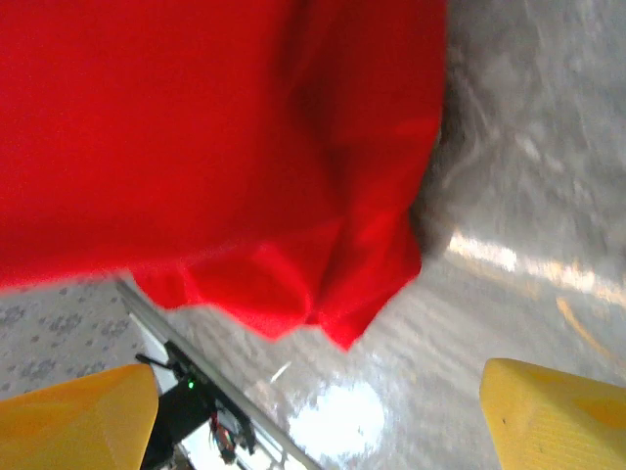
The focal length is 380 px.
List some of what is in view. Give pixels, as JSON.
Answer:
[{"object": "red t-shirt", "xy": [197, 128]}]

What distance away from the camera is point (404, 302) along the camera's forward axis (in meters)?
0.165

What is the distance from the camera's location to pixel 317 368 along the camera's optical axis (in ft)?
0.823

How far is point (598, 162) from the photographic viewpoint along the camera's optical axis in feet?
0.310

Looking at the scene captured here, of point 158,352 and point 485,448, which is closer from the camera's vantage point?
point 485,448

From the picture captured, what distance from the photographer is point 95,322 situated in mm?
691

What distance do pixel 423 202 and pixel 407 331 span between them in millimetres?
65

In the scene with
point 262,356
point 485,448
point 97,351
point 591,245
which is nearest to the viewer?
point 591,245

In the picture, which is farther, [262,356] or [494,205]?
[262,356]

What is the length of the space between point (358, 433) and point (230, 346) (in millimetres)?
160

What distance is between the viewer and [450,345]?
0.513ft

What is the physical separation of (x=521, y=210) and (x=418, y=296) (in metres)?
0.059

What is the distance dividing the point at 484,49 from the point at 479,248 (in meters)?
0.061

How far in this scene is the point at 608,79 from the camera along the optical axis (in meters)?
0.087

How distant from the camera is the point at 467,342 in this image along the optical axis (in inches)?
5.87

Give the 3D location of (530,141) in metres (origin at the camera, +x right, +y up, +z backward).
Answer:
(0.059, 0.026, -0.104)

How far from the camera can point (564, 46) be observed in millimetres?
90

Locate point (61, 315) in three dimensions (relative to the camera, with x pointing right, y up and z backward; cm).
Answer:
(-43.2, -13.7, -64.6)
